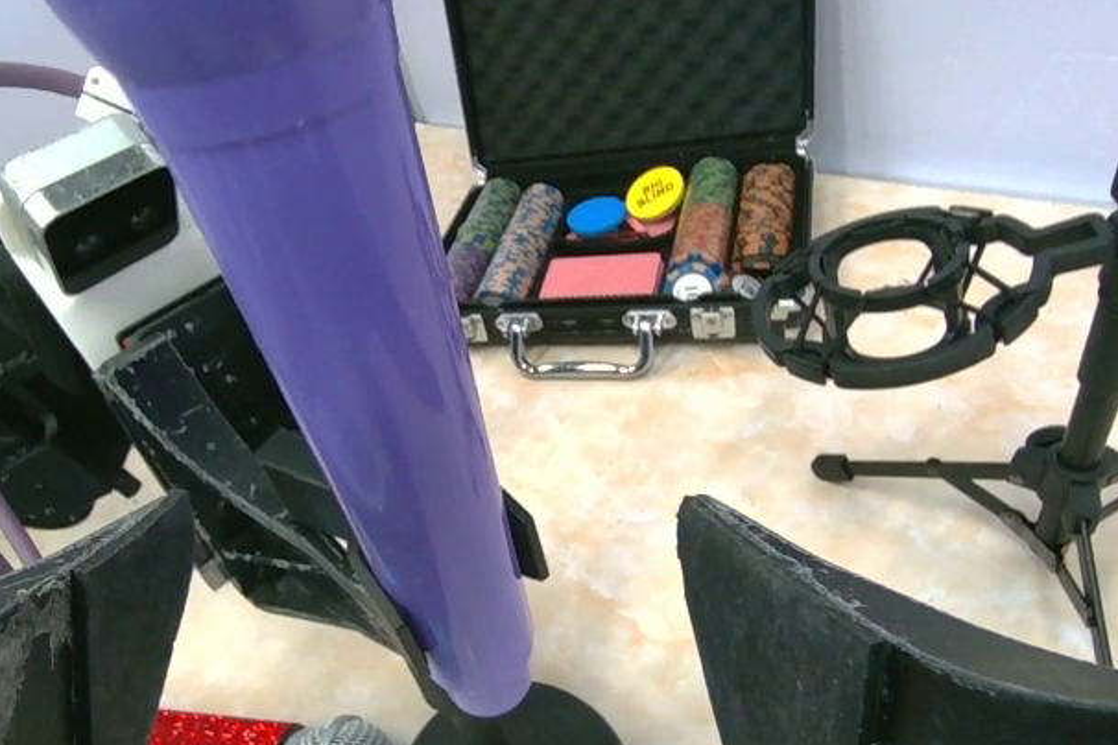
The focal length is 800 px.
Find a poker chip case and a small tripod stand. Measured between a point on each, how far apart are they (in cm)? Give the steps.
Poker chip case: at (631, 54), depth ~ 67.4 cm
Small tripod stand: at (1067, 467), depth ~ 33.7 cm
Gap across the image ~ 34.1 cm
Depth gap = 67.4 - 33.7 = 33.7 cm
Distance = sqrt(gap across the image**2 + depth gap**2) = sqrt(34.1**2 + 33.7**2) = 47.9 cm
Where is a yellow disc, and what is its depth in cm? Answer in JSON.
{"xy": [654, 196], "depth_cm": 66.1}
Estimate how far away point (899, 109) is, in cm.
63.7
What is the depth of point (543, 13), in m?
0.68
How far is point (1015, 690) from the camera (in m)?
0.06
